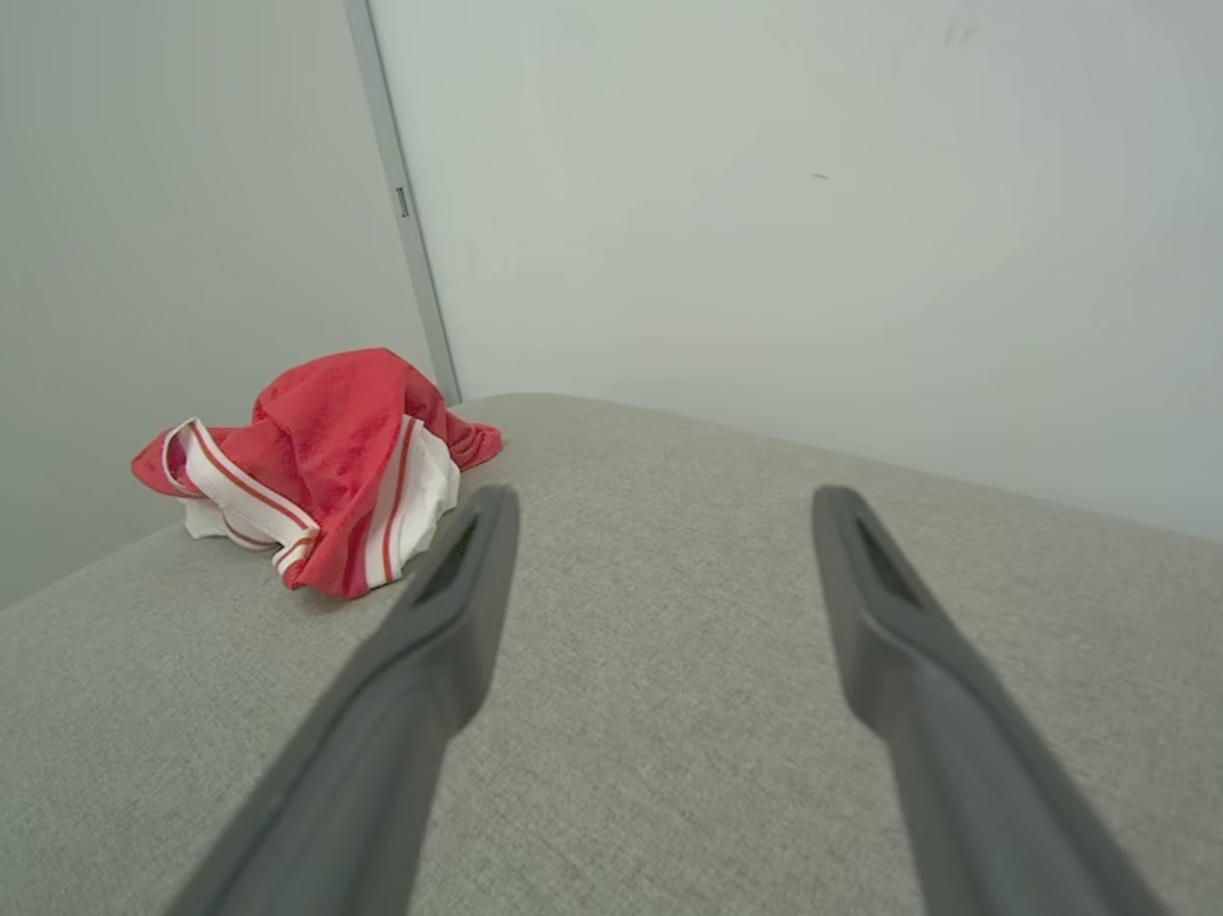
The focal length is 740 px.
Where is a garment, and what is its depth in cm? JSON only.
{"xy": [324, 466], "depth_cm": 40.5}
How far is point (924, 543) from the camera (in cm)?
37.1
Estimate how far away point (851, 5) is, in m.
0.528
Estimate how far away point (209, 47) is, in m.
0.745
